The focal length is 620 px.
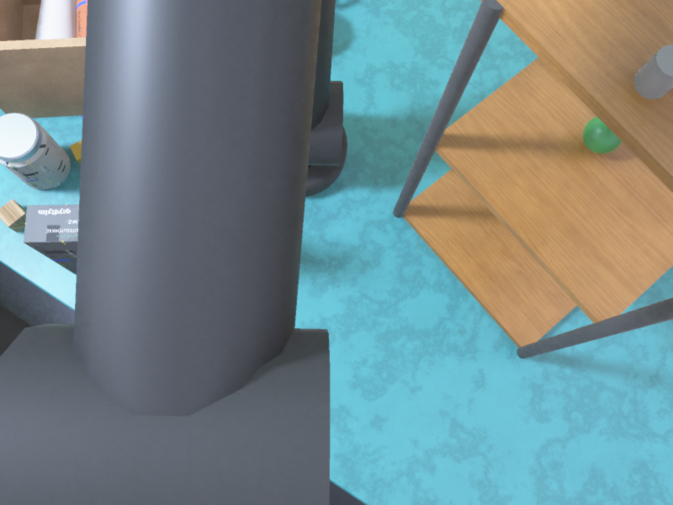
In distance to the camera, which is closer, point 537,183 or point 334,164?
point 537,183

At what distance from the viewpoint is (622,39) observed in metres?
0.431

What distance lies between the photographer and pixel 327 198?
88.8 cm

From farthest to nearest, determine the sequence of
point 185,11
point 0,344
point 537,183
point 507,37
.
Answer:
point 0,344, point 507,37, point 537,183, point 185,11

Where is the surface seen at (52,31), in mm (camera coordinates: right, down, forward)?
(-394, -307, 860)

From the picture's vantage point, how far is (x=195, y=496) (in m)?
0.199

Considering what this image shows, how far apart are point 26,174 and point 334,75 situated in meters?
0.454

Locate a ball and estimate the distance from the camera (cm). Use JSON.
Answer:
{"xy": [600, 137], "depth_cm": 62.8}

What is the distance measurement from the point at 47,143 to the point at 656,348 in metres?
0.860

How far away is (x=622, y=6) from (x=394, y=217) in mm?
479

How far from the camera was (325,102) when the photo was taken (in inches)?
29.05

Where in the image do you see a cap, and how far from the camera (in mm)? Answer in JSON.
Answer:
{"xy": [656, 75], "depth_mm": 398}

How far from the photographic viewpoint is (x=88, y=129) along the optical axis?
213 millimetres

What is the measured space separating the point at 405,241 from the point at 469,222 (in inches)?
3.77

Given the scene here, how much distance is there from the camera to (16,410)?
0.677 feet

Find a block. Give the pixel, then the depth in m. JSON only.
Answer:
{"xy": [13, 215], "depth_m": 0.830}

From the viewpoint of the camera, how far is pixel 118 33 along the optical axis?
199 millimetres

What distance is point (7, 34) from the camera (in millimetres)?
878

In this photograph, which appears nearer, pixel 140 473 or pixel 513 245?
pixel 140 473

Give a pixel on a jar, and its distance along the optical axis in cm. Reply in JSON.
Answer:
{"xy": [32, 152], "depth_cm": 77.6}

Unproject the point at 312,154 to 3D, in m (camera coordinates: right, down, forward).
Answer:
(-0.030, -0.124, 0.785)
